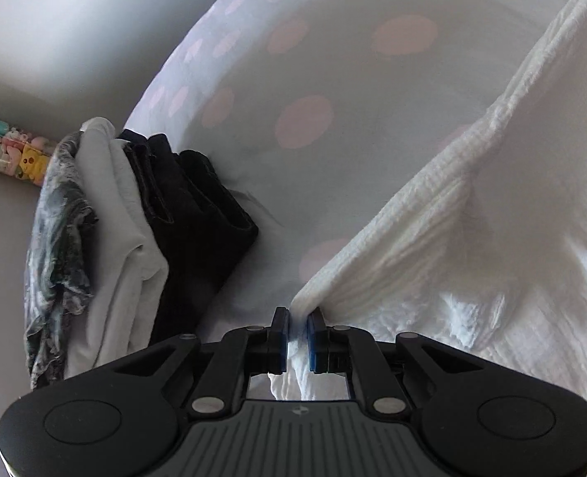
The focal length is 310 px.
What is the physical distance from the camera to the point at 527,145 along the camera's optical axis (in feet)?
0.53

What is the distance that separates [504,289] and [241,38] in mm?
543

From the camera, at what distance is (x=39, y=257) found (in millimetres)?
176

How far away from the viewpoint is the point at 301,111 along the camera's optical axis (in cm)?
31.8

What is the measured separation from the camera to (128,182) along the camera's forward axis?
26.2 cm

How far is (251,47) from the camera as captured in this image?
0.43 metres

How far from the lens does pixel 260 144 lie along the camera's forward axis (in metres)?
0.35

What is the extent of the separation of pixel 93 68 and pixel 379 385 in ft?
5.78

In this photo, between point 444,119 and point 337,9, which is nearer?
point 444,119

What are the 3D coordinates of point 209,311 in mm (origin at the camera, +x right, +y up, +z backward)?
(-95, -82, -334)

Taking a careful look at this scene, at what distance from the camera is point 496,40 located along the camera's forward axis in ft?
0.64

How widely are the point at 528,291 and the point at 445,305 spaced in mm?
57

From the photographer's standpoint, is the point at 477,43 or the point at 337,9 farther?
the point at 337,9

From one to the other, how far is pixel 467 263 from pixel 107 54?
5.625 ft

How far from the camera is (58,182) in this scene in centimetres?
18.6

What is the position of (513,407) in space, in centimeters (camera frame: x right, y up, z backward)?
(4.9, -3.8, -4.9)

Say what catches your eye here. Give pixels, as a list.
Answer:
- white garment (443, 230)

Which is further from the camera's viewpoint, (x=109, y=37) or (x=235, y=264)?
(x=109, y=37)
